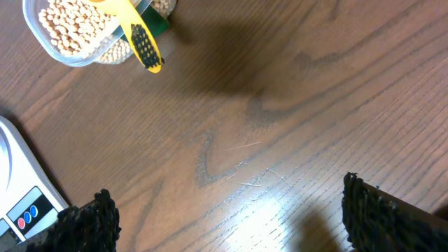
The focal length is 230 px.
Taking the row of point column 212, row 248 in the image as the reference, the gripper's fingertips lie above it.
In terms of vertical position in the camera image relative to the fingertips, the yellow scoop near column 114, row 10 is further up.
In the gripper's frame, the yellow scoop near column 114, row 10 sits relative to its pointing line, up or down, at 0.082 m up.
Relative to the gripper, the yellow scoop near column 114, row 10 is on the left.
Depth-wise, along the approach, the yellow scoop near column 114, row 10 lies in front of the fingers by 0.170 m.
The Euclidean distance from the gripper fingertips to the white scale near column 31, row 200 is 0.331 m.
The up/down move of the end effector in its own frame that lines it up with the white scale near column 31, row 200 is 0.144 m down.
